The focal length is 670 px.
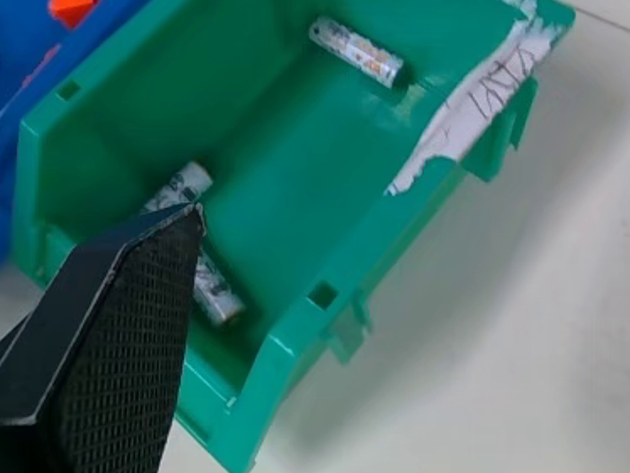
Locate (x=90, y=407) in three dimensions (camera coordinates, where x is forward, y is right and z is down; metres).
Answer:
(0.067, -0.022, 0.017)

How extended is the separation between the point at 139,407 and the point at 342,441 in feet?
0.584

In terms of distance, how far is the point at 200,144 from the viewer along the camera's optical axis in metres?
0.281

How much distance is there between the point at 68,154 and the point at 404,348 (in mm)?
139

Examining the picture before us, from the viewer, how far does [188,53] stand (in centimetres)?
24.5

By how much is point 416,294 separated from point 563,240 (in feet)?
0.206

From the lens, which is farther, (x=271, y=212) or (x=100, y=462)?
(x=271, y=212)

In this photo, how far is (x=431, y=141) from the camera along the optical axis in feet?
0.675

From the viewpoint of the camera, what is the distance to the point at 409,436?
0.243 m

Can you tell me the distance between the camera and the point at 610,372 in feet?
0.799

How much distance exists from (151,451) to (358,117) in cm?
22.2

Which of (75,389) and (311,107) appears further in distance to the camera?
(311,107)

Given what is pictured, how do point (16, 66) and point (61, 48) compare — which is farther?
point (16, 66)

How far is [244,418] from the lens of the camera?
8.00 inches

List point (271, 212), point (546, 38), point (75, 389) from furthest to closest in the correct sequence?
point (271, 212), point (546, 38), point (75, 389)

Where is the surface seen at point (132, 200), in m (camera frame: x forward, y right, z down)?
(0.267, -0.072, -0.015)

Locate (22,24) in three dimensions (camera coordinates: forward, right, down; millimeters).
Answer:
(315, -140, -102)

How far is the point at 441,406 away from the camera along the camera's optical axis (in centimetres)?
24.6

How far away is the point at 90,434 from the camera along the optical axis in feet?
0.219

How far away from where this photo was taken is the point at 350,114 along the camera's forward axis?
0.938 feet

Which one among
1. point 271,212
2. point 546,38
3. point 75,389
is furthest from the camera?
point 271,212

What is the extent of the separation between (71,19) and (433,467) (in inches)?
9.83

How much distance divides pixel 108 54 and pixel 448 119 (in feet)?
0.378
